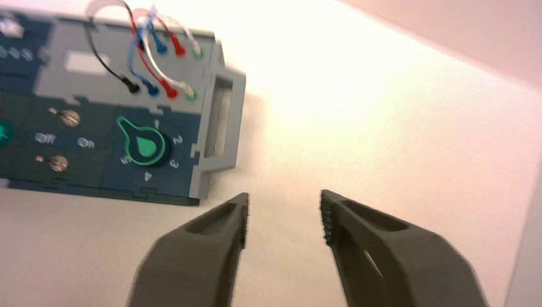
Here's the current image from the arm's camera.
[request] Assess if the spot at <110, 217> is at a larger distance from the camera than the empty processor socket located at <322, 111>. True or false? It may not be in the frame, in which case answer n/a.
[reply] n/a
[request] Give a pixel on a green knob, and its distance along the optical axis in inches. It may not be in the frame, in which case answer n/a.
[reply] <146, 146>, 11.7 inches
[request] Can you tell how far the spot at <202, 89> is from the camera? (Unit: inches)
[reply] 13.3 inches
